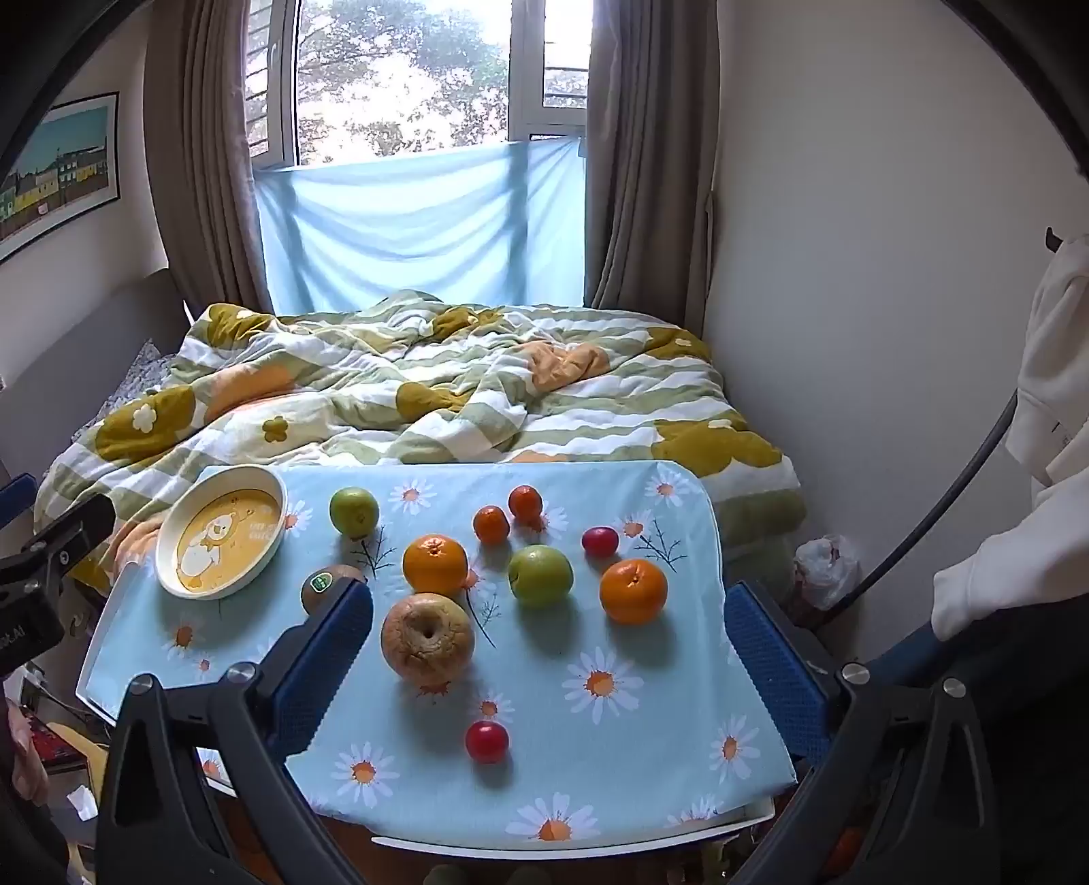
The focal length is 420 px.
Which is physically smaller: the wrinkled tan apple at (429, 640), or the small red fruit at (485, 738)? -> The small red fruit
With the wrinkled tan apple as reference, answer right or left: where is the large orange at (633, 585) in the image? -> Right
Is the large orange at (633, 585) narrow enough to fit in the gripper, which opens to 10 cm? -> Yes
With respect to the image's vertical axis, is the large orange at (633, 585) displaced down or up from the small red fruit at (485, 738)? -> Up
Measured from the camera's view, what's the offset of the small red fruit at (485, 738) from the wrinkled tan apple at (429, 640) in left/right, up/down and forward/back? -> Right by 4.2 cm, then down by 6.4 cm, then back by 3.0 cm
